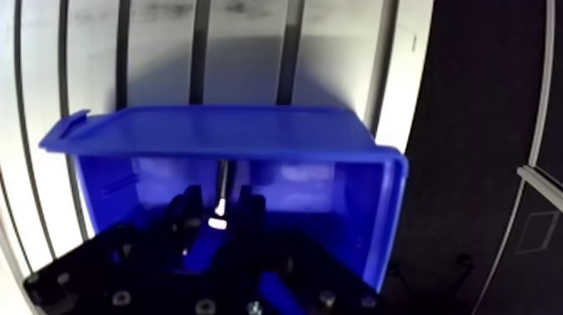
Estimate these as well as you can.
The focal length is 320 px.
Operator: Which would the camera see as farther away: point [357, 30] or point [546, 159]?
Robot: point [546, 159]
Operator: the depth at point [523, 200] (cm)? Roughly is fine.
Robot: 119
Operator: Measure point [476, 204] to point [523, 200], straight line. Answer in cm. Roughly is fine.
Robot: 29
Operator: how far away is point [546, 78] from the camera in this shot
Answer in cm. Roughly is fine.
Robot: 94
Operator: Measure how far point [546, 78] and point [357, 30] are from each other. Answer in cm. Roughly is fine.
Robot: 135
